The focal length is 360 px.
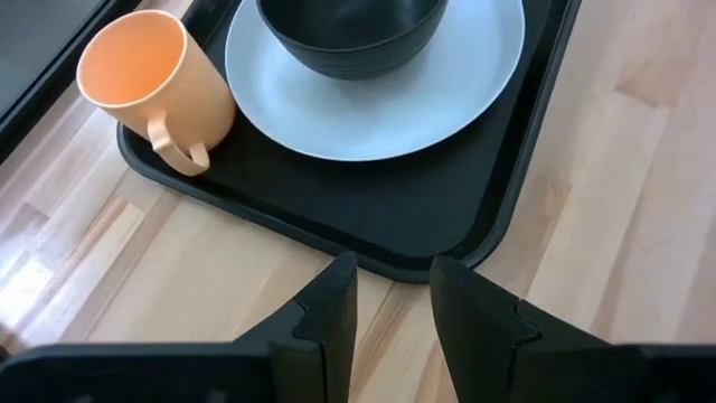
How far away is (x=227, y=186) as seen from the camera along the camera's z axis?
0.312 meters

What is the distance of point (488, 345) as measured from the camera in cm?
6.7

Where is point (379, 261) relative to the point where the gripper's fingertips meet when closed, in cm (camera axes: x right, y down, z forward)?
(0.4, 2.2, 15.8)

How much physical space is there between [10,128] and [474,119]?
0.451 m

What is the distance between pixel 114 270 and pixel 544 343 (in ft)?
1.140

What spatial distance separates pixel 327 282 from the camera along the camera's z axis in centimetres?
8.4

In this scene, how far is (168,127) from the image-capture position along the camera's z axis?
25.2cm

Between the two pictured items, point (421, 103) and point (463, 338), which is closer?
point (463, 338)

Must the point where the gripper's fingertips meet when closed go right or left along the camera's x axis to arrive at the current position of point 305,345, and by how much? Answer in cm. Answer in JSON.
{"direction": "left", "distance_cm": 1.9}

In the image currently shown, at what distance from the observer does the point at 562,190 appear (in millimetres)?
271

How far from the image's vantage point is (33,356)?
0.035 meters

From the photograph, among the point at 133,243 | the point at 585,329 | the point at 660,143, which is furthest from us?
the point at 133,243

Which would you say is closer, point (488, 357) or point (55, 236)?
point (488, 357)

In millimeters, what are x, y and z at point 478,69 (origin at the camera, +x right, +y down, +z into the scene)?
(99, -114, 305)

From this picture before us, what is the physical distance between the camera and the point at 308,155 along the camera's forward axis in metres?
0.294

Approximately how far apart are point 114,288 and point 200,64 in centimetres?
19.9

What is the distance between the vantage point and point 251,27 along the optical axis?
340 millimetres

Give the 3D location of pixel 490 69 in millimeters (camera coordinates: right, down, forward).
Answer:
(109, -114, 303)

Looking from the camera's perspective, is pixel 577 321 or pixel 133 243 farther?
pixel 133 243

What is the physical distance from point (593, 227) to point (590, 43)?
0.165 meters

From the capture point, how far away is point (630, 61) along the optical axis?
0.297 m

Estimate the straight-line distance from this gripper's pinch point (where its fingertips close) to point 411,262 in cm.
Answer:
16.3

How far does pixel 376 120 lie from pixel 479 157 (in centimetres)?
9.0

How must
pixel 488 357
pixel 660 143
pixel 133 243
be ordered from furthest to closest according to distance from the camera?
1. pixel 133 243
2. pixel 660 143
3. pixel 488 357

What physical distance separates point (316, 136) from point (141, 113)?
127mm

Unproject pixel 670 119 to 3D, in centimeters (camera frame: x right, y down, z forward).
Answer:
(23.8, -6.6, 27.6)

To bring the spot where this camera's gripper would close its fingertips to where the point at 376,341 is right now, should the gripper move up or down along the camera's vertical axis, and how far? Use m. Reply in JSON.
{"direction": "down", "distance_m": 0.078}
